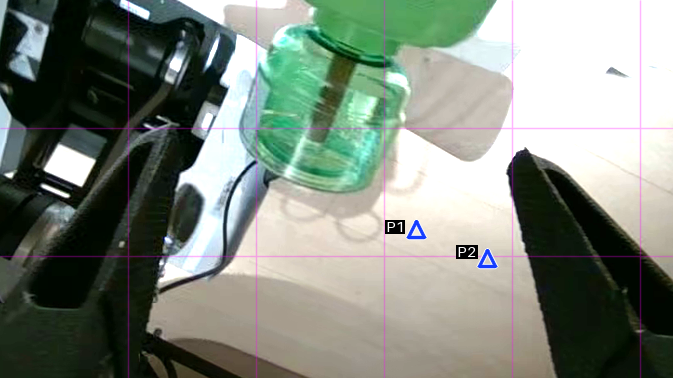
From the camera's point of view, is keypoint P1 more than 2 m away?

no

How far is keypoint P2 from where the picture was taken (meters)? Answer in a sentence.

It's roughly 1.33 m from the lens.

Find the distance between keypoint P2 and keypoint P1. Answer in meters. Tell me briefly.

Best guess: 0.19 m.

